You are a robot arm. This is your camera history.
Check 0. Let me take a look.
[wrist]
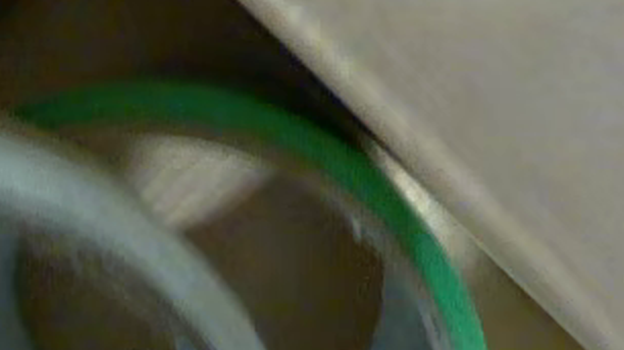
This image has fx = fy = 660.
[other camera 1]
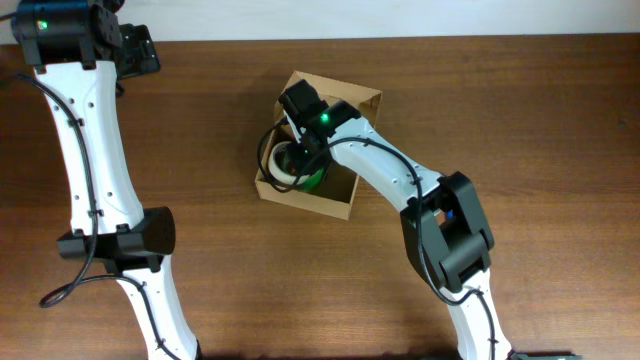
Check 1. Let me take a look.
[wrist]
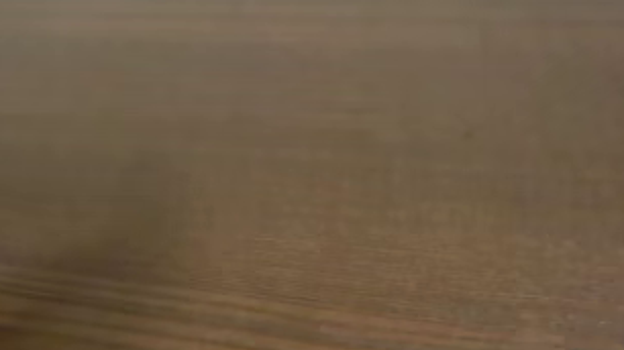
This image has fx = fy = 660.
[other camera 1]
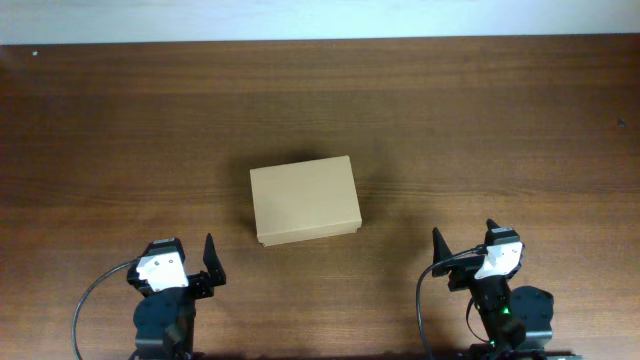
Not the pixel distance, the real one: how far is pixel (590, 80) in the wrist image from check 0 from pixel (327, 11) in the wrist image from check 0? 5.3cm
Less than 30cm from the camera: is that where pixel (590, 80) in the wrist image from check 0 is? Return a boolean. True
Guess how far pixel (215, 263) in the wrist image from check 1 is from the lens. 32.4cm
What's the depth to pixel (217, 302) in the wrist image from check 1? 30.6cm
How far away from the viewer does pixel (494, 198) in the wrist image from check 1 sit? 36.4cm
